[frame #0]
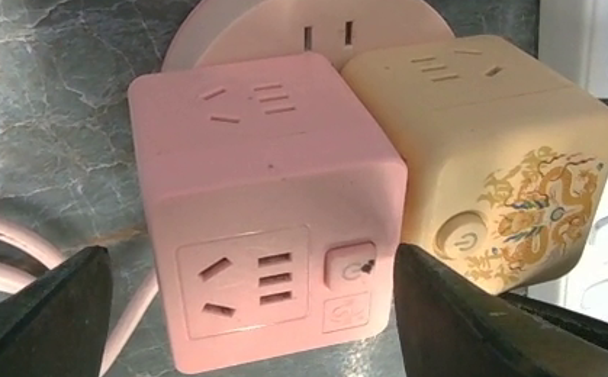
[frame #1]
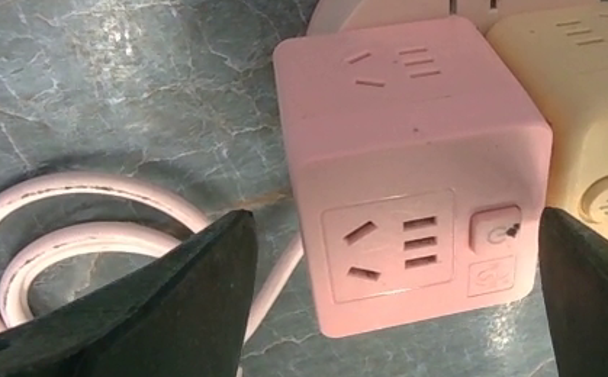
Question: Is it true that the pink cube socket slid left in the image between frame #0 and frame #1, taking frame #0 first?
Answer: No.

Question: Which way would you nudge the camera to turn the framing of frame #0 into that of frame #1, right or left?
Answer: Left.

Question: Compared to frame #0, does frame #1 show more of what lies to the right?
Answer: No.

